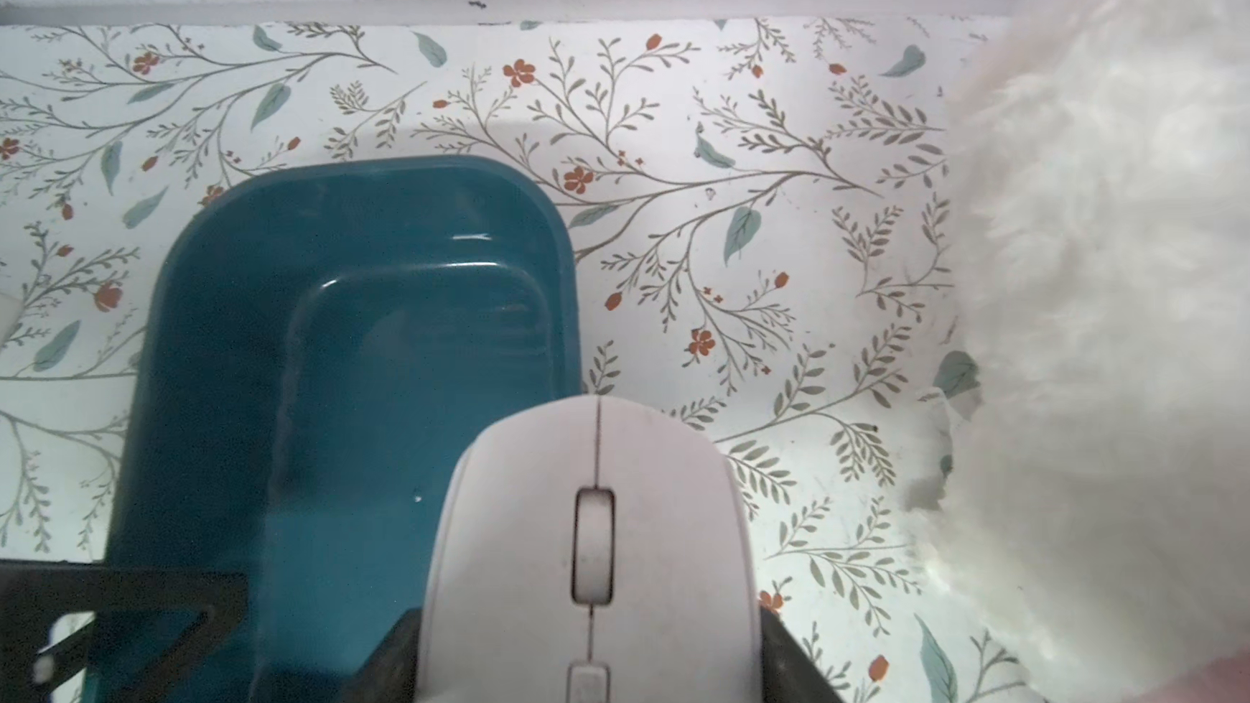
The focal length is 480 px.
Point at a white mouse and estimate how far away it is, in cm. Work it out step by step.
Position in the image: (590, 659)
Edges: (426, 600), (754, 600)
Apparent size = 754 - 426 = 328 px
True size ~ 5.7 cm
Depth = focal length * true size / apparent size = 480 * 5.7 / 328 = 8.3 cm
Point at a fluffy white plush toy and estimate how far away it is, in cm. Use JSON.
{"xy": [1103, 531], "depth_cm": 13.1}
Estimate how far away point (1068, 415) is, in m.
0.134
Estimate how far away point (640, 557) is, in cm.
8.5
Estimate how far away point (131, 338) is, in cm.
26.1
